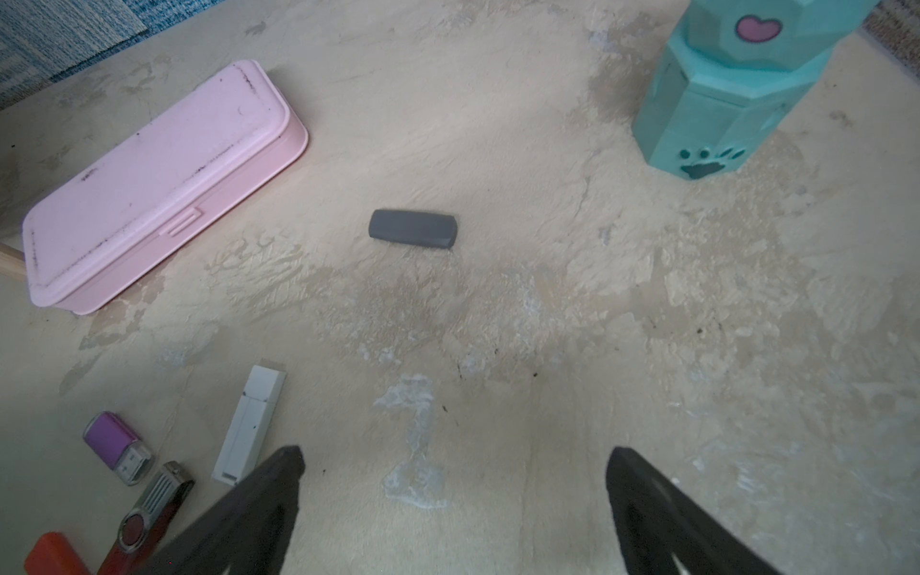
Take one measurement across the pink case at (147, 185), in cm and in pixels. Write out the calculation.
True span ≈ 8.8 cm
Edges: (118, 145), (187, 240)
Span in the image = √((187 - 118)² + (240 - 145)²) = 117 px
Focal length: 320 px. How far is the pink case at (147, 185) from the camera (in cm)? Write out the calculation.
Distance = focal length · true span / span in the image = 320 · 8.8 / 117 = 24.1 cm
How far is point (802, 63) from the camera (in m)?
0.12
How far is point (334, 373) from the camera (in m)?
0.18
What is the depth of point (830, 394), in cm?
13.8
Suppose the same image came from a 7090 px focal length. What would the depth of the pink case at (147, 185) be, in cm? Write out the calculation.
Distance = focal length · true span / span in the image = 7090 · 8.8 / 117 = 533.3 cm
